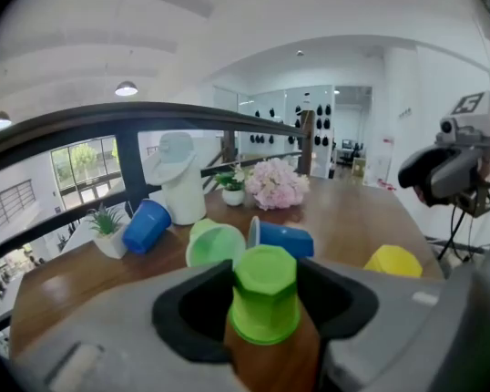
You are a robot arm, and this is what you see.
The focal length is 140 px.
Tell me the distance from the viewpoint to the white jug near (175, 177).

Approx. 0.23 metres.

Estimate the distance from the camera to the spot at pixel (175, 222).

Approx. 0.28 metres.

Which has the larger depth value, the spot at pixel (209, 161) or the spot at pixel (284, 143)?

The spot at pixel (284, 143).

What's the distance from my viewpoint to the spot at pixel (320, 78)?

Approx. 2.24 metres.

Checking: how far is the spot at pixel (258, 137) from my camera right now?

Approx. 3.85 metres.

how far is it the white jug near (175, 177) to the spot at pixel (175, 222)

Approx. 0.11 metres.

